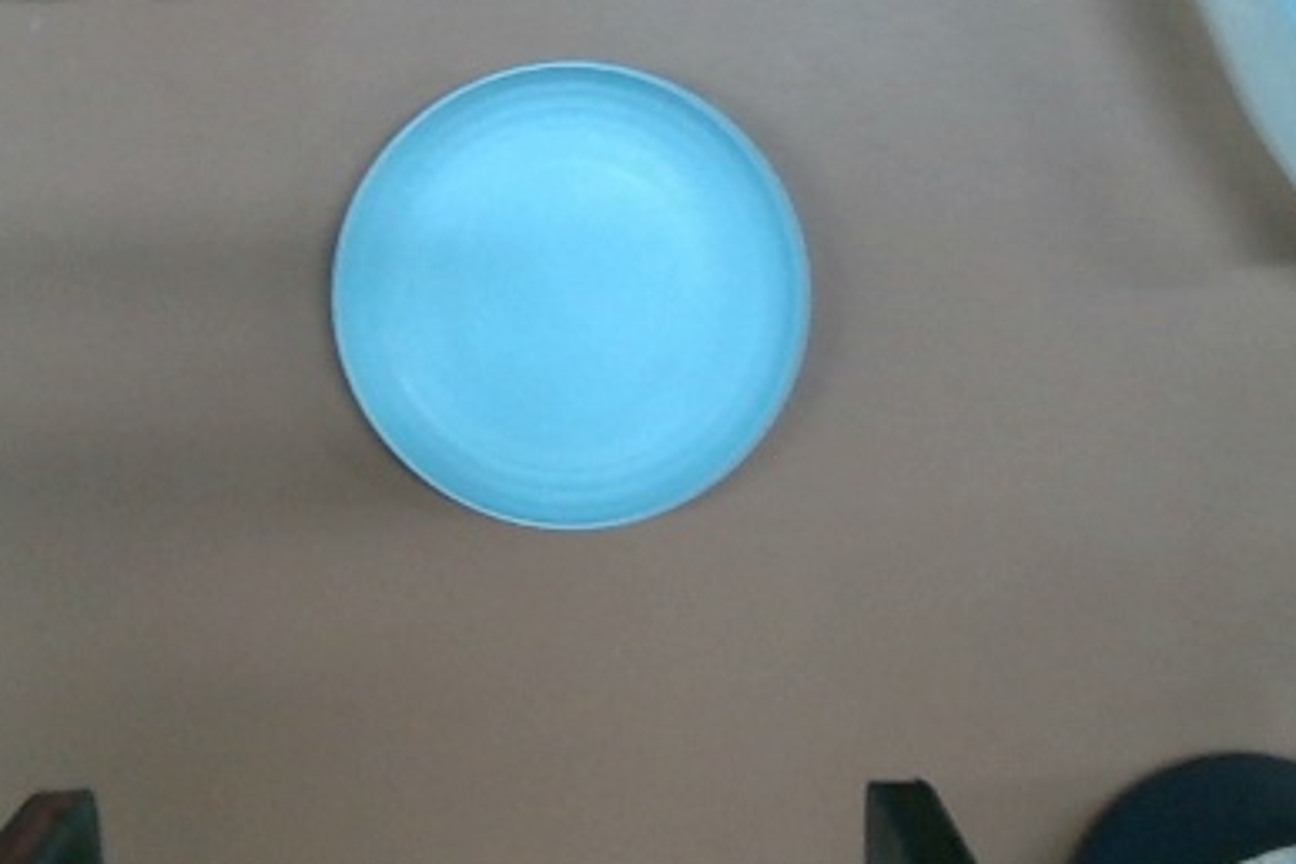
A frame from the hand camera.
> Give your best guess for how wide the blue plate at column 570, row 256 is. Use cm.
20.5 centimetres.
> How far off is the blue plate at column 570, row 256 from whoever took this picture in cm?
56.6 centimetres.
